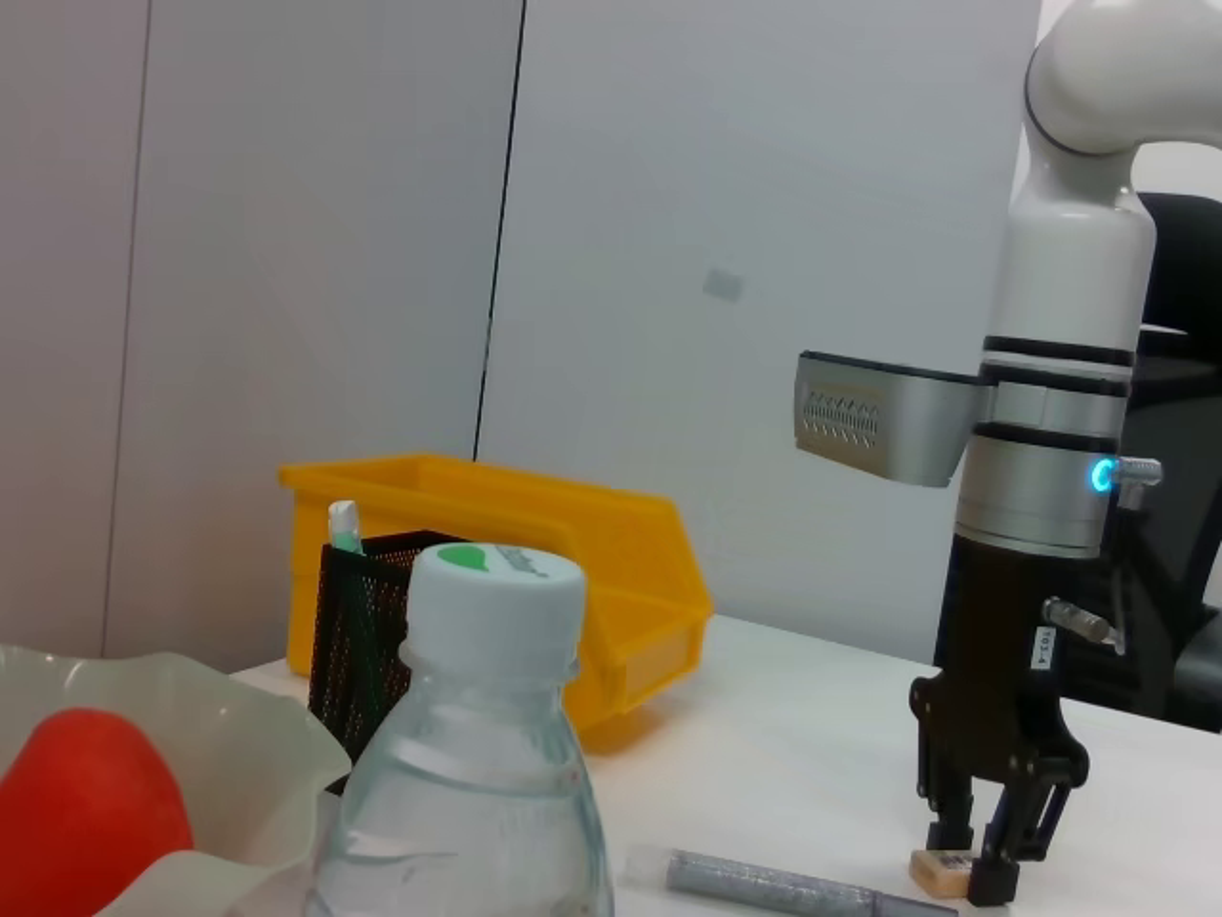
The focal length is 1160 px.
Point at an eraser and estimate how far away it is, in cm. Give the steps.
Position in the image: (944, 875)
Edges: (911, 874), (969, 874)
Span in pixels = 969 - 911 = 58 px
True span ≈ 2.3 cm
Distance from the camera = focal length × true span / span in pixels = 1160 × 2.3 / 58 = 46.0 cm
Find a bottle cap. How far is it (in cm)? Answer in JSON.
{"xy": [497, 595], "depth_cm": 19.7}
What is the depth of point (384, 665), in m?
0.495
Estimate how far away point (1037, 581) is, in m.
0.452
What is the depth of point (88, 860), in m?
0.358
